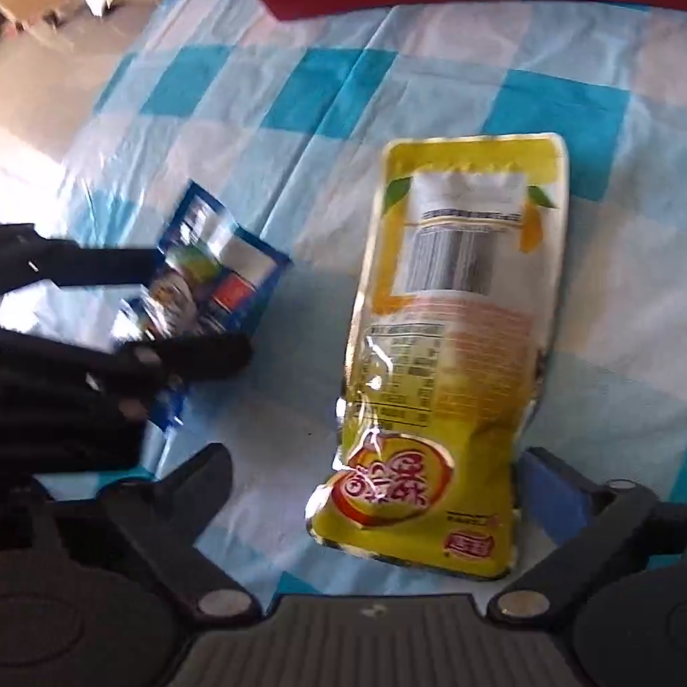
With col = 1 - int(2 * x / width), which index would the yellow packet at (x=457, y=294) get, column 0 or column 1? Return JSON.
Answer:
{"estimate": "column 0"}
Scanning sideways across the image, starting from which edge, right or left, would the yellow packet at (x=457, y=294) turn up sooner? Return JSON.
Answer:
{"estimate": "right"}
